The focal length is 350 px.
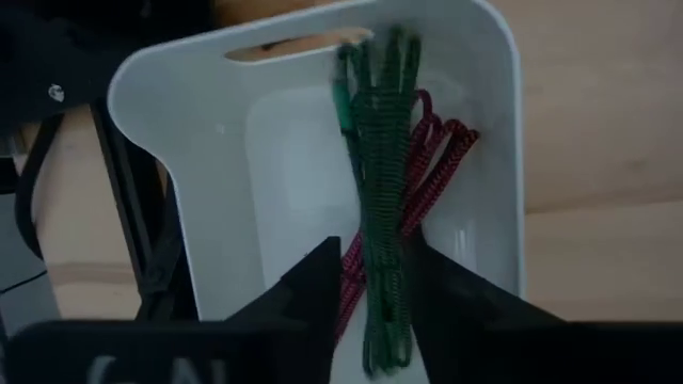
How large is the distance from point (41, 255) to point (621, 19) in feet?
1.328

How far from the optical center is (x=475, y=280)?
0.247 feet

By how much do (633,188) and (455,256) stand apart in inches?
3.55

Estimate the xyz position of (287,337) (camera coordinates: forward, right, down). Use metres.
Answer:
(0.040, -0.007, 0.017)

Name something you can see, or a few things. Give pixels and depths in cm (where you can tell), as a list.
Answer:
- white bin (213,160): 18.3 cm
- dark red cable (437,155)
- green cable (381,192)

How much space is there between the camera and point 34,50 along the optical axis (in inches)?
8.14

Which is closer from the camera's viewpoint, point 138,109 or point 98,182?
point 138,109

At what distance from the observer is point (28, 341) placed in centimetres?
3.3

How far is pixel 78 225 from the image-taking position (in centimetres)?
25.7

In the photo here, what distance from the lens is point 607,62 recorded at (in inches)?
6.12

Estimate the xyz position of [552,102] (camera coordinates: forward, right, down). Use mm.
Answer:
(165, 100, -44)

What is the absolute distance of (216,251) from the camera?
0.598 ft

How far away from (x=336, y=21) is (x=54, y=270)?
0.302 meters

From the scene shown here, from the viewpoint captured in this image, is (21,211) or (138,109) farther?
(21,211)

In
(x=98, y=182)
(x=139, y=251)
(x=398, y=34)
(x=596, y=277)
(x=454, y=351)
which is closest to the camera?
(x=454, y=351)

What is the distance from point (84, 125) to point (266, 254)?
0.155 meters

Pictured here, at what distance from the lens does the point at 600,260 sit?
17.5cm

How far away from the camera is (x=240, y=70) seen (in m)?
0.164
